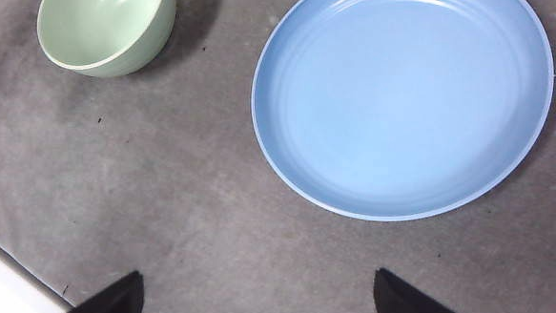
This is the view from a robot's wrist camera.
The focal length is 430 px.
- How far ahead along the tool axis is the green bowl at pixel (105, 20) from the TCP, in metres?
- 0.363 metres.
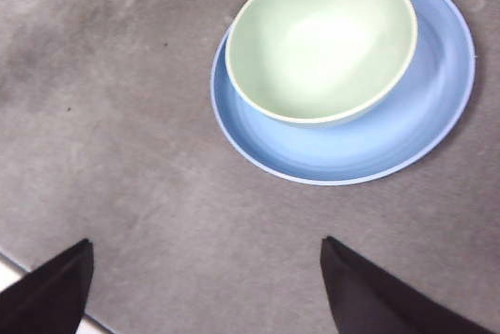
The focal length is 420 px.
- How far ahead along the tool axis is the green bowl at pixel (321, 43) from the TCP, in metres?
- 0.282 metres.
